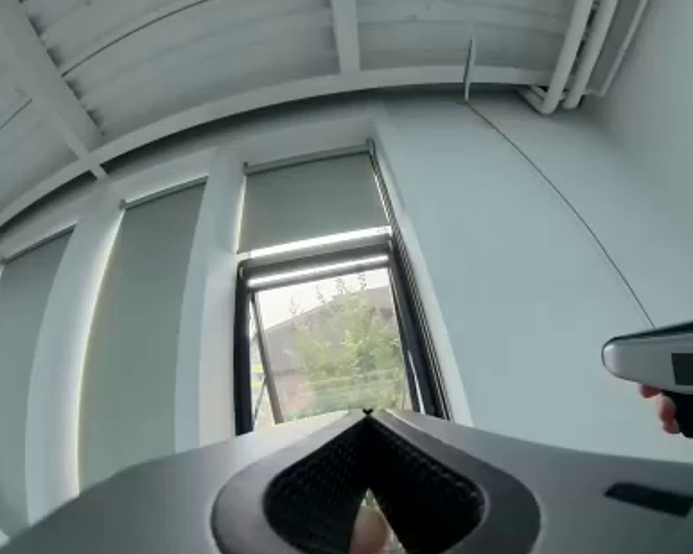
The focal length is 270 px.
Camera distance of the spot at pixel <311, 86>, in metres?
Approximately 1.205 m
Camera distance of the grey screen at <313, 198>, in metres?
Approximately 1.293 m
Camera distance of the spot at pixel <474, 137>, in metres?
Approximately 1.149 m
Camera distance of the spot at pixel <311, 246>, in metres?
Approximately 1.196 m
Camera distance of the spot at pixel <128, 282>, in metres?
Approximately 1.196 m
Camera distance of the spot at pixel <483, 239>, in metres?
Approximately 0.863 m
